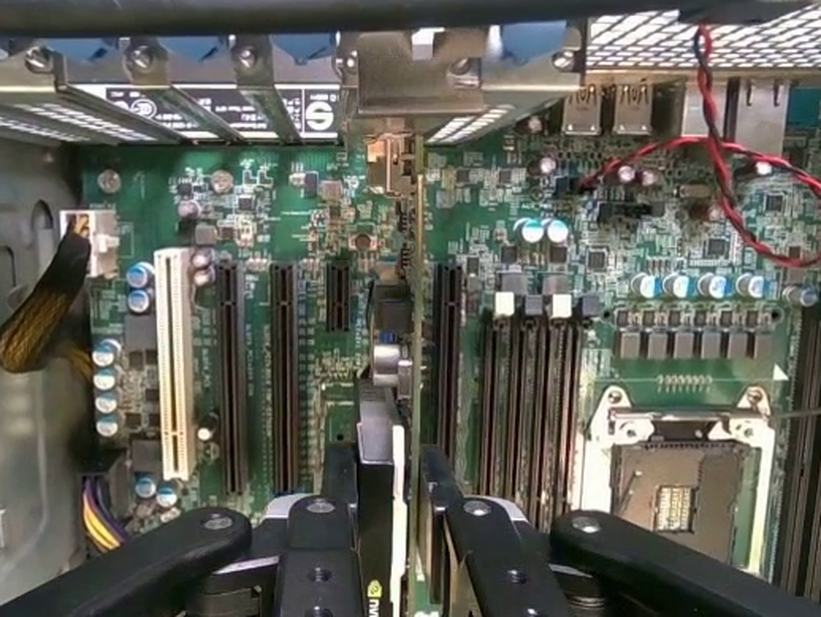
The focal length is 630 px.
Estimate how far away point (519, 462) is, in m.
0.244
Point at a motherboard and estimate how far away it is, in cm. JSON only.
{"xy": [610, 343], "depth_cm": 24.0}
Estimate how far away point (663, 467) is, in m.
0.245
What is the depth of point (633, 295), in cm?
23.7
